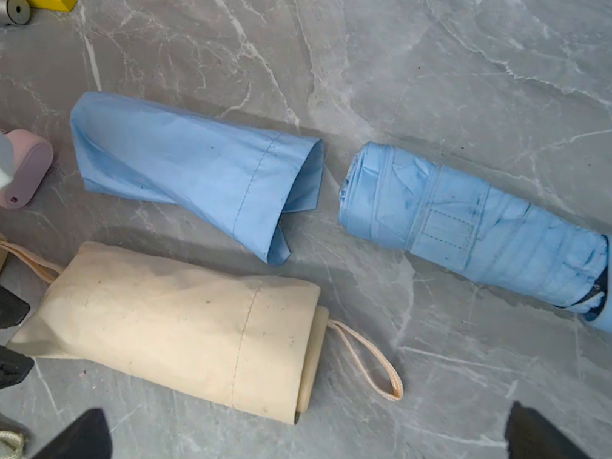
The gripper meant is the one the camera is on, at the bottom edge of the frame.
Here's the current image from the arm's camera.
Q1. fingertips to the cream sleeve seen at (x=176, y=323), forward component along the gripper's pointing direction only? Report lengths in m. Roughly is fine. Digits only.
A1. 0.12

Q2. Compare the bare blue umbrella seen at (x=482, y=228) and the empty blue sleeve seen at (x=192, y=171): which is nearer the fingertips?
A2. bare blue umbrella

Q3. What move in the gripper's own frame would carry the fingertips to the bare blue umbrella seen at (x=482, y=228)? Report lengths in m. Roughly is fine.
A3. 0.09 to the right, 0.03 down, 0.14 forward

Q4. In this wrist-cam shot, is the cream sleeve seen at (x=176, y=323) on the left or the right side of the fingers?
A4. left

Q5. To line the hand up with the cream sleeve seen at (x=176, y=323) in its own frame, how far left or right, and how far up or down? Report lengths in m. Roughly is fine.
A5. 0.08 to the left, 0.07 down

